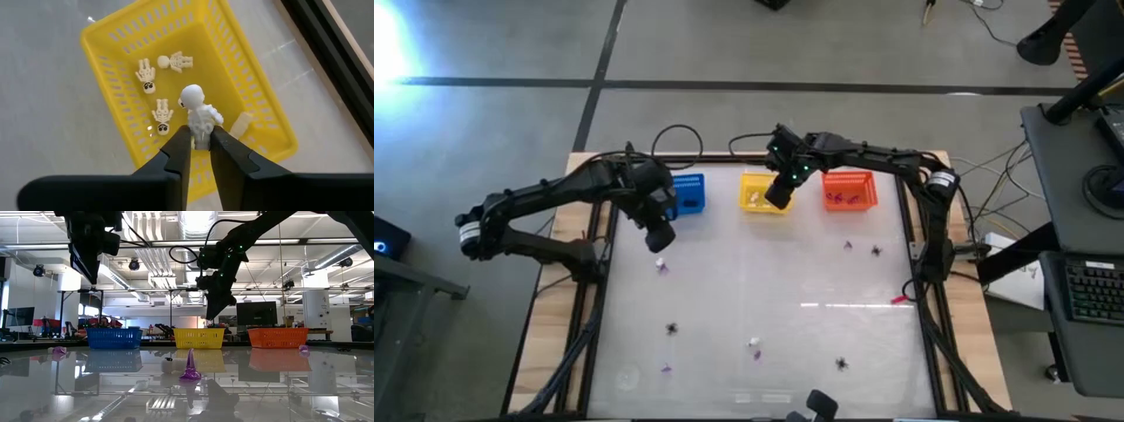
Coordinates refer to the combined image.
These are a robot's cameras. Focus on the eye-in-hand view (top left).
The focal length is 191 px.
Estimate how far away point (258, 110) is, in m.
0.163
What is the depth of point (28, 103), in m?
0.207
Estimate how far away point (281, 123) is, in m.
0.138
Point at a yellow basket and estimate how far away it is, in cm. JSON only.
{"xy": [175, 88], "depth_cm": 19.2}
